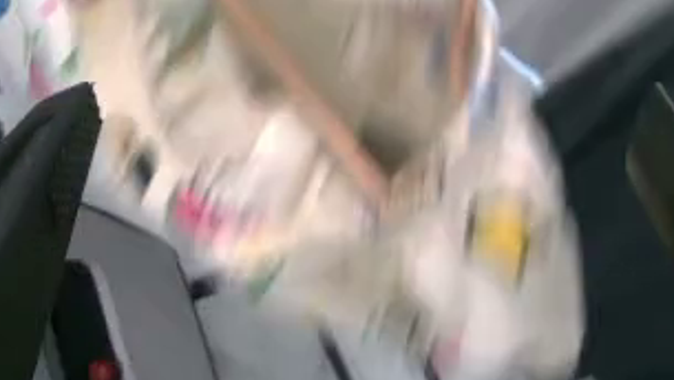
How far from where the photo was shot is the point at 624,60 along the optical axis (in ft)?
1.56

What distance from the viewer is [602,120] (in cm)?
50.6

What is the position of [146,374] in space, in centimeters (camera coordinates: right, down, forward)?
(-21.8, 20.9, 82.8)

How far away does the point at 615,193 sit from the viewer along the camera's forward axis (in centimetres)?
58.1

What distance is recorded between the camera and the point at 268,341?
45.50 inches

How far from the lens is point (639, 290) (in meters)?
0.72

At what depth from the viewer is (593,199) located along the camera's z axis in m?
0.59

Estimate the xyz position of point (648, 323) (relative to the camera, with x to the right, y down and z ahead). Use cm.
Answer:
(31.7, 13.5, 74.9)

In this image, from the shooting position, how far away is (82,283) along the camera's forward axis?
842 millimetres

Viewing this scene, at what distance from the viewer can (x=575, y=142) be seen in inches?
20.95

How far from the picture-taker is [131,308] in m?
0.85
